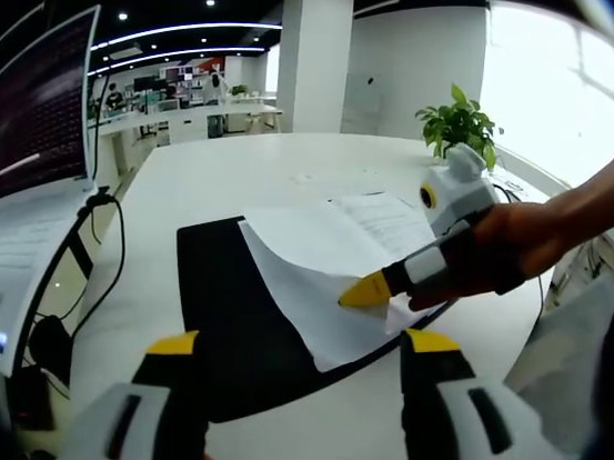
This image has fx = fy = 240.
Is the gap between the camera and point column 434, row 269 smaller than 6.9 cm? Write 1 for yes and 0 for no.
0

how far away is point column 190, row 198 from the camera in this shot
~46.5 cm.

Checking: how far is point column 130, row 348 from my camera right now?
~17.8 cm.

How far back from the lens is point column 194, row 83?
~377.6 cm.

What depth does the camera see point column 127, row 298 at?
~23.1 cm.

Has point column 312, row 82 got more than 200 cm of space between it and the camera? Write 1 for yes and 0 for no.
1

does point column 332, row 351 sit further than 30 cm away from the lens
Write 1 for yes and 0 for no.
0

